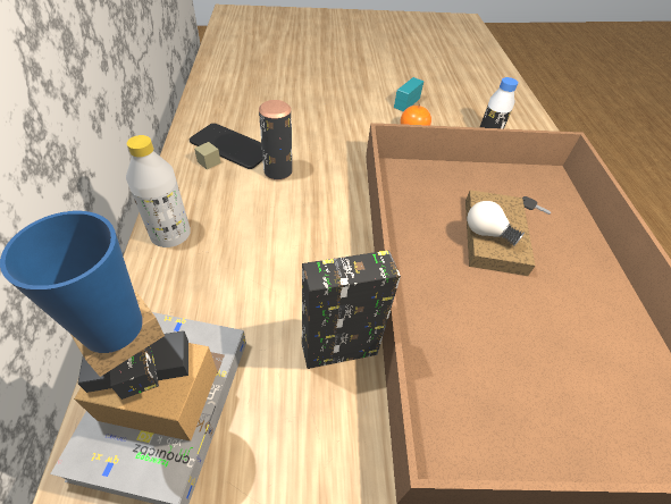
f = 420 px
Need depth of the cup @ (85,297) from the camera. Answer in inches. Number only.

10.7

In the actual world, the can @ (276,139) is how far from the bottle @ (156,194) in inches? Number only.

8.8

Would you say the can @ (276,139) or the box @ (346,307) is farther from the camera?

can

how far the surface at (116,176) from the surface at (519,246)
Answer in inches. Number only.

28.0

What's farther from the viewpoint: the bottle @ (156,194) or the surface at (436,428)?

bottle @ (156,194)

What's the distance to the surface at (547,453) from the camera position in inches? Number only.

18.9

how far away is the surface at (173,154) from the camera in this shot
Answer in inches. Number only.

31.4

